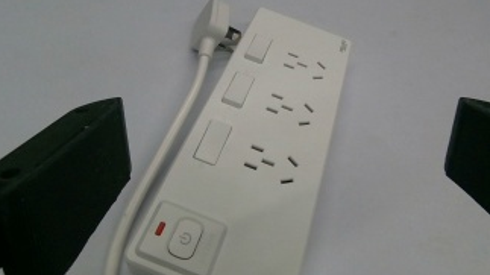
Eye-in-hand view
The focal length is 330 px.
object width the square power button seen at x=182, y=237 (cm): 1.2
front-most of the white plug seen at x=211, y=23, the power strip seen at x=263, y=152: power strip
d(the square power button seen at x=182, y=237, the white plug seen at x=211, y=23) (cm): 15.1
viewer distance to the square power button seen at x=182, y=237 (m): 0.162
